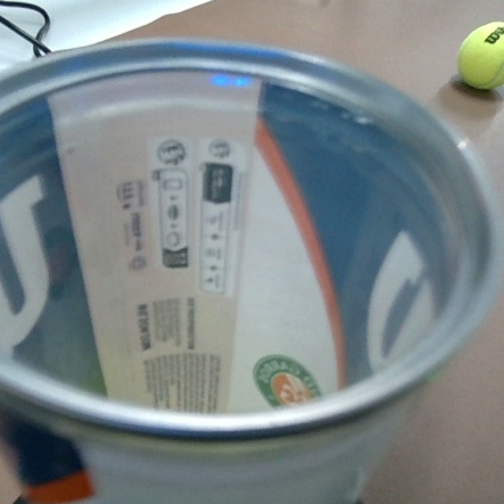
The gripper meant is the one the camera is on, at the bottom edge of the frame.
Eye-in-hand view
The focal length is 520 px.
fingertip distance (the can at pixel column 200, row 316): 60 mm
